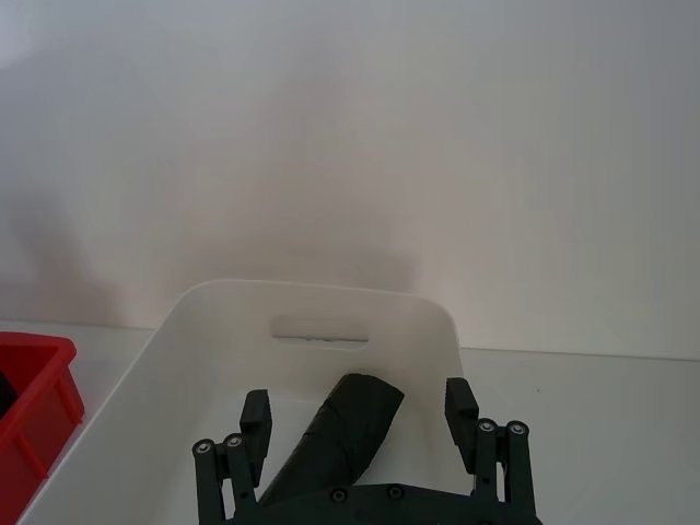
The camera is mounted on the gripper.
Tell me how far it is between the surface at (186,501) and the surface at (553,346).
approximately 35.8 centimetres
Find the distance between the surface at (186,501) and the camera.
approximately 28.9 centimetres
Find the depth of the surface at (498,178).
approximately 34.4 centimetres
